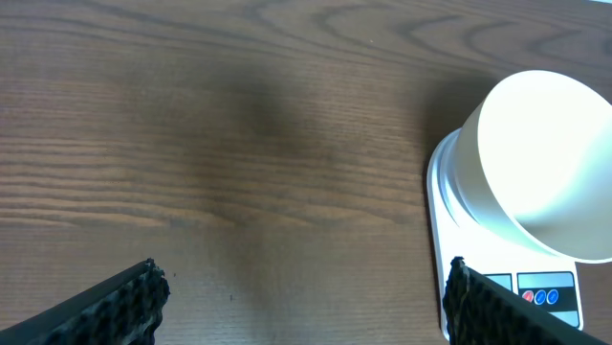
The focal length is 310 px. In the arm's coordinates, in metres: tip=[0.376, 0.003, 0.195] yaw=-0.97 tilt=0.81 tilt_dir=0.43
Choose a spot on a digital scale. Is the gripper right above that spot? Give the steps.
Digital scale: pixel (536, 274)
Where the gripper would land: (266, 281)
Offset right in the picture ≈ 0.269 m
Offset up in the picture ≈ 0.008 m
Picture right, in the arm's axes = (cos(yaw), sin(yaw)) = (cos(-0.97), sin(-0.97)) = (0.565, -0.825)
Picture up, in the arm's axes = (-sin(yaw), cos(yaw)) = (0.825, 0.565)
Move = offset right × picture right + offset up × picture up = 0.269 × (0.565, -0.825) + 0.008 × (0.825, 0.565) = (0.159, -0.217) m
Target = tip + move = (0.376, 0.003) + (0.159, -0.217) = (0.535, -0.214) m
Length of the move = √(0.159² + (-0.217)²) = 0.269 m
Lined up (within 0.02 m)? 0.269 ≥ 0.02, so no
